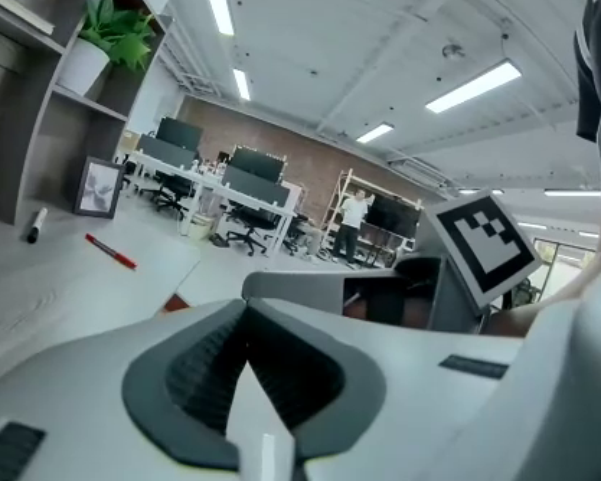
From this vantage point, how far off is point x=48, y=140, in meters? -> 0.25 metres
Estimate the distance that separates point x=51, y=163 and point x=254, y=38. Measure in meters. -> 3.15 metres
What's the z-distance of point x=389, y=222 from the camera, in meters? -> 4.77 metres
